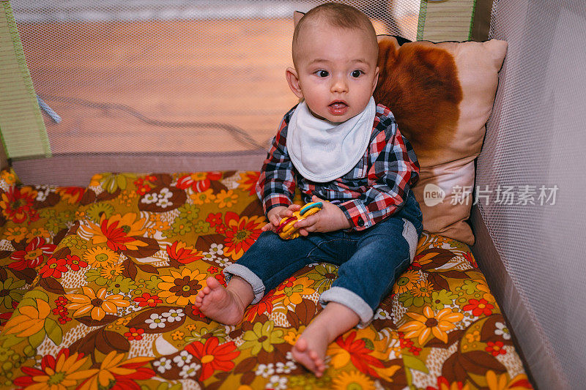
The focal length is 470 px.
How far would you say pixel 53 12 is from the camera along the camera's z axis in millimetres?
1320

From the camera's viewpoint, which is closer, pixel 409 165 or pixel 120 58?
pixel 409 165

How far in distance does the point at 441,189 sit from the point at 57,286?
0.91 m

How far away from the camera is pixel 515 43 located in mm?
1021

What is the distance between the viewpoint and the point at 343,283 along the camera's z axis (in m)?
0.87

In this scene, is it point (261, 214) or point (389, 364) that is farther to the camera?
point (261, 214)

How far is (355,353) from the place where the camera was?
0.82 meters

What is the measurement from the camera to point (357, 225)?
100 centimetres

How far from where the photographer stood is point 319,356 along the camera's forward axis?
0.77 meters

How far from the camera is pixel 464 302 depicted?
0.93 metres

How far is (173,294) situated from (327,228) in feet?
1.20

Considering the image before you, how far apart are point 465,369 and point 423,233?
0.41m

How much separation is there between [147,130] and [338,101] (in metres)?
0.76

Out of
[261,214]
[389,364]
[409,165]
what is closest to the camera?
[389,364]

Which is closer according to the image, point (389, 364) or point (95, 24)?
point (389, 364)

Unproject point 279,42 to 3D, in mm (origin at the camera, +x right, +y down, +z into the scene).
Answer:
(-40, -451, 1376)

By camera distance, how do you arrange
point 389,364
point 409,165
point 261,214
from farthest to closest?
point 261,214 → point 409,165 → point 389,364

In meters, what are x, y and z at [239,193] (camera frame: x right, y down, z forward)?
(-0.15, 0.00, 1.33)

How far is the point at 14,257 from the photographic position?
1194 millimetres

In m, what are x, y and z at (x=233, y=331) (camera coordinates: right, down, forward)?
(-0.12, 0.26, 0.91)

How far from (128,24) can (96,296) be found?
795mm

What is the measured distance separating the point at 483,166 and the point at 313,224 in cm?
46

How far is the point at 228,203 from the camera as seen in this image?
4.27ft
